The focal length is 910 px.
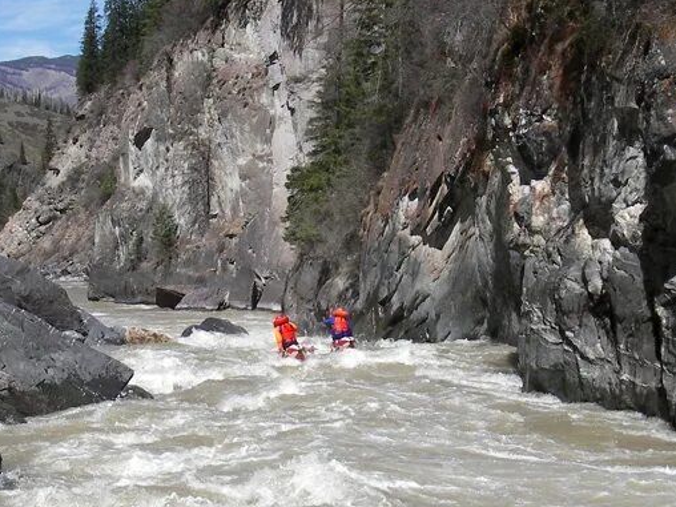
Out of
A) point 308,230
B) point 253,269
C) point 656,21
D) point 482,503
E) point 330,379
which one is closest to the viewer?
point 482,503

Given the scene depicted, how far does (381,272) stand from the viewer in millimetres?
21400

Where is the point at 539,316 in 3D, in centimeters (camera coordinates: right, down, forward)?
(280, 89, 1305)

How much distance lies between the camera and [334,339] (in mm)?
17999

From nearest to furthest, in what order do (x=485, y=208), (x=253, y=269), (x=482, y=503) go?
(x=482, y=503) < (x=485, y=208) < (x=253, y=269)

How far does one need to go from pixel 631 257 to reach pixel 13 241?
57.6m

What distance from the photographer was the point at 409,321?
1971cm

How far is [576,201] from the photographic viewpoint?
1339 cm

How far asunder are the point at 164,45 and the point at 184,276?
15.5m

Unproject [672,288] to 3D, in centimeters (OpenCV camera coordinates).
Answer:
(376, 41, 1070)

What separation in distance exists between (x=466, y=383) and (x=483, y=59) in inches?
296

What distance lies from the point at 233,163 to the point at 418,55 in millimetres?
18705

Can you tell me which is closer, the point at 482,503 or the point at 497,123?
the point at 482,503

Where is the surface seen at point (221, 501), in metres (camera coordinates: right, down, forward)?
(-1.01, 2.14, 7.72)

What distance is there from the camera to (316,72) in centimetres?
3781

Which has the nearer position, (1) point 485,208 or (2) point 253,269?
(1) point 485,208

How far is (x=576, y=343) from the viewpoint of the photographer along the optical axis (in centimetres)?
1234

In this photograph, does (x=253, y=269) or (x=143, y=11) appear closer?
(x=253, y=269)

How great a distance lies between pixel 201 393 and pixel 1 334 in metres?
3.08

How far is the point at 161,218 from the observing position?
4290cm

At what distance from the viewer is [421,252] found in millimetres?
19934

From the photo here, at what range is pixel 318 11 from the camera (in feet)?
124

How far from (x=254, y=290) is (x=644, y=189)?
76.7 feet
